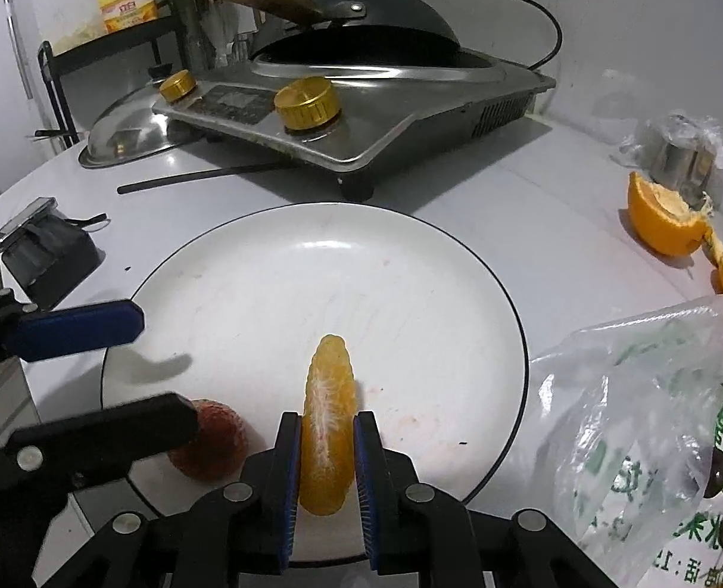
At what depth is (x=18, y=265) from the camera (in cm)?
19.8

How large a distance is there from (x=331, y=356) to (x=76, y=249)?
0.22 meters

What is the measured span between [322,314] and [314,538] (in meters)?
0.11

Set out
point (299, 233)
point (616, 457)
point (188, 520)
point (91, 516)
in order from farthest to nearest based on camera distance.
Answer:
1. point (299, 233)
2. point (616, 457)
3. point (91, 516)
4. point (188, 520)

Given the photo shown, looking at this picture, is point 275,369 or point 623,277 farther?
point 623,277

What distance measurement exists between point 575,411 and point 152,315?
19.7 centimetres

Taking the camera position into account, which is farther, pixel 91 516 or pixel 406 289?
pixel 406 289

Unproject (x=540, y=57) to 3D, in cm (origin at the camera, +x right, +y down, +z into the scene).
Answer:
(28.8, -37.5, 43.7)

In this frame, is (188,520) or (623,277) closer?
(188,520)

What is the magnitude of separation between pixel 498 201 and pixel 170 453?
285 millimetres

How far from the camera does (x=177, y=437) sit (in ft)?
0.29

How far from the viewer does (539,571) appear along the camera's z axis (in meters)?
0.05

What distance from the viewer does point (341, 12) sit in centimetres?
31.7

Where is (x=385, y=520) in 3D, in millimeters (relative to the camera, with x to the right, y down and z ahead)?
(6, 49, 69)

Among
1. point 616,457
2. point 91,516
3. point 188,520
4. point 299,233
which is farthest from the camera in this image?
point 299,233

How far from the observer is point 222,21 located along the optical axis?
0.72 metres

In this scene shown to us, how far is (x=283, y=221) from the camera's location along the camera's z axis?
20.7cm

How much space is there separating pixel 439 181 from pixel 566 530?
0.27 metres

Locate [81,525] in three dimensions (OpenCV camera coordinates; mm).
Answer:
(-125, 103, 104)

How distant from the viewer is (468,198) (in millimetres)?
283

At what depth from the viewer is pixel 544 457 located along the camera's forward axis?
0.13 metres

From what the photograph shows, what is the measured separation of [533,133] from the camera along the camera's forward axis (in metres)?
0.42
